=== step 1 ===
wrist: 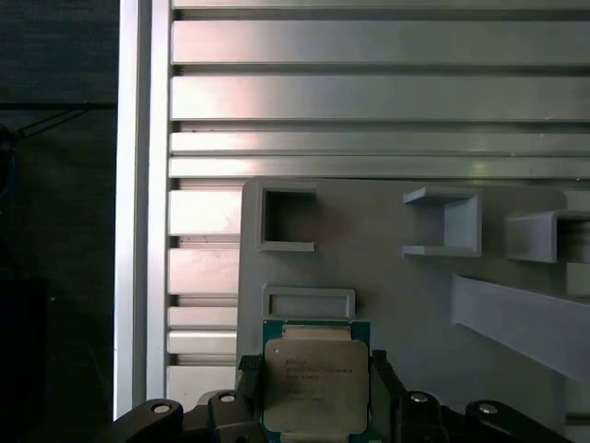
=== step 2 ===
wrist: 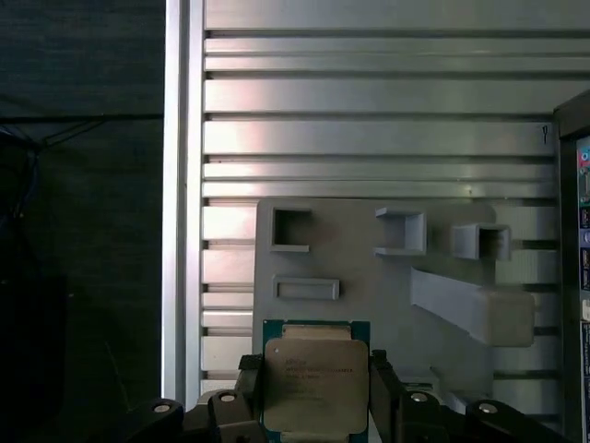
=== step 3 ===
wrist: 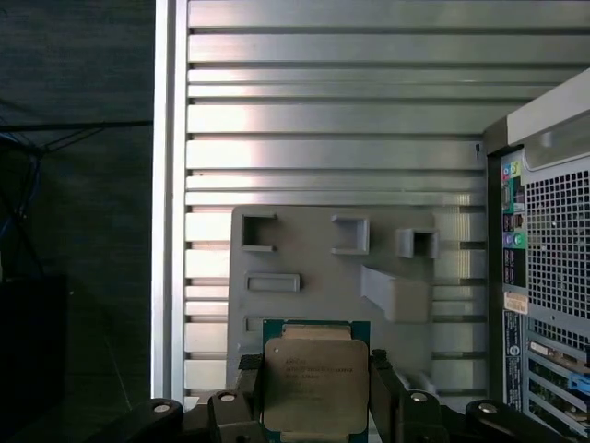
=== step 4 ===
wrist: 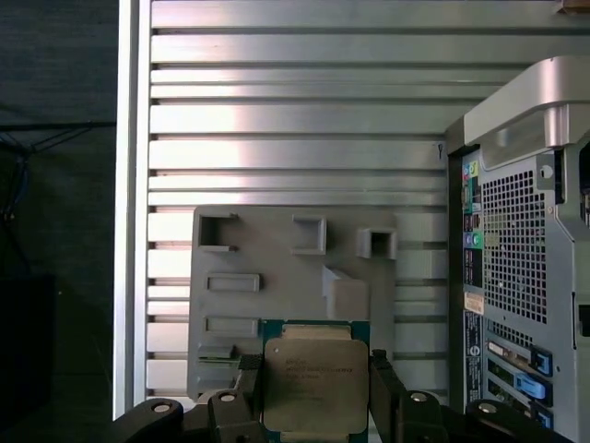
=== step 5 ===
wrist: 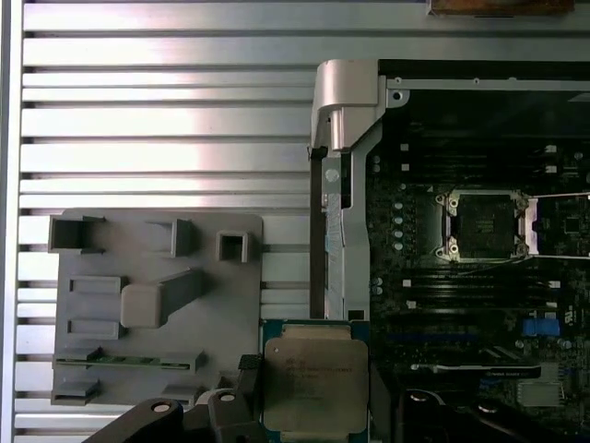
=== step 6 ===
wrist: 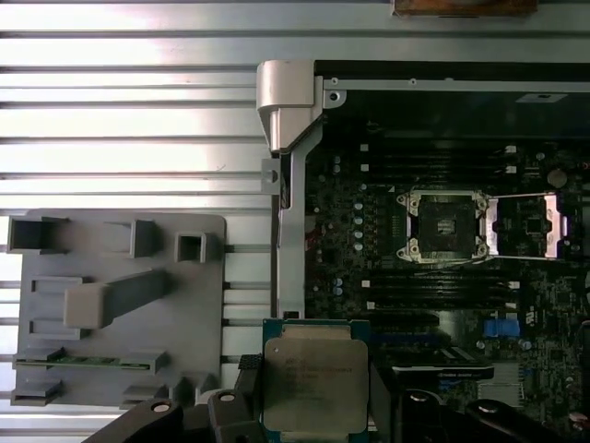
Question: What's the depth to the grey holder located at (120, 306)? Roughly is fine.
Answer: about 285 mm

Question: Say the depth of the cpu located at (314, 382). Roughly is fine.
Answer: about 149 mm

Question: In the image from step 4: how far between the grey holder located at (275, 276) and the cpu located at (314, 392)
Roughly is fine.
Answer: about 244 mm

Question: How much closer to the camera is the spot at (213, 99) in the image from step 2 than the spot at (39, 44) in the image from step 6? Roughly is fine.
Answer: 64 mm

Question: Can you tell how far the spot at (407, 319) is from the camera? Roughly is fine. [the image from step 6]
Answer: about 370 mm

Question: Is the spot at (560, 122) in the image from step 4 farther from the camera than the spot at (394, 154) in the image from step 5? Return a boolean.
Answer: false

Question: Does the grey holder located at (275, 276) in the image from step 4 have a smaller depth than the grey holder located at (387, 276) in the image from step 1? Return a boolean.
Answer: false

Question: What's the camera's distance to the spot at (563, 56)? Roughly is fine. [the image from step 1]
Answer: about 253 mm

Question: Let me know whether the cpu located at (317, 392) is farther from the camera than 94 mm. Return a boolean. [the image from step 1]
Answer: true

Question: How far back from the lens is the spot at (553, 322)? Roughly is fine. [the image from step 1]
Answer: about 149 mm

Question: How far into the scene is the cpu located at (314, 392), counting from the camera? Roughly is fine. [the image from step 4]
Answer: about 149 mm

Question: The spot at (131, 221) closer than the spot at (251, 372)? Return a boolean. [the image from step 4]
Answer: false

